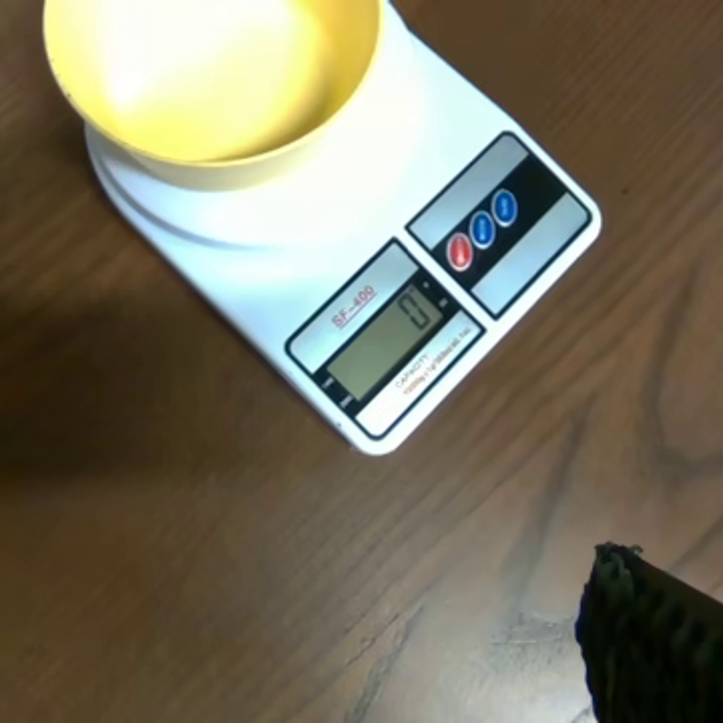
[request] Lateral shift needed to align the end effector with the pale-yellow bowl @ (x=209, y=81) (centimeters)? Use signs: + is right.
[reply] -3.1
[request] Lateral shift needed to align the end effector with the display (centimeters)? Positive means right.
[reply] +5.1
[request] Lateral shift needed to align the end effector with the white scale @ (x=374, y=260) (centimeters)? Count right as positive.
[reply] +3.7
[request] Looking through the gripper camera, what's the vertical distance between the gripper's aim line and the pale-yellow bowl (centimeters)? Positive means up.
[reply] +5.8
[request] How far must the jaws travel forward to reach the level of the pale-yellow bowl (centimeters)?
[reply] 22.1
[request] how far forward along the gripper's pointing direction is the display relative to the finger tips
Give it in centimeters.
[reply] 18.0
